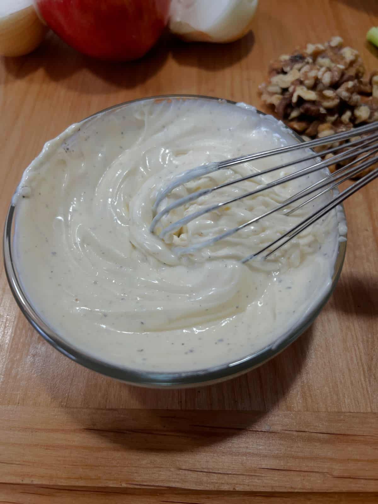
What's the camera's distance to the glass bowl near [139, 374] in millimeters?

255 mm

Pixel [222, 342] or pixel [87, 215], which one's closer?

Pixel [222, 342]

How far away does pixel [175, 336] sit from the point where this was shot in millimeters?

275 mm

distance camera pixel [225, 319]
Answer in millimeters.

281 mm

